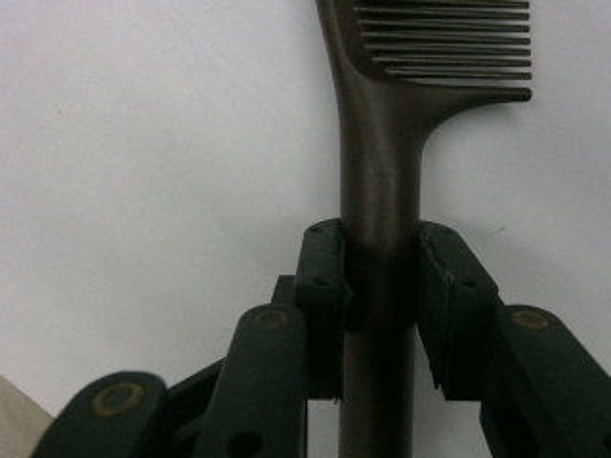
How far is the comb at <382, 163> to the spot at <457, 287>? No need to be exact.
1 inch

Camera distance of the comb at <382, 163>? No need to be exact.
3 inches

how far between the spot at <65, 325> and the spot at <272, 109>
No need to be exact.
4 inches

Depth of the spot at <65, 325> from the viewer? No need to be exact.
5 inches

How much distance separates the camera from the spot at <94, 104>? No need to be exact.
5 inches

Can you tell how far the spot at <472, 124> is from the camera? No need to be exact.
4 inches

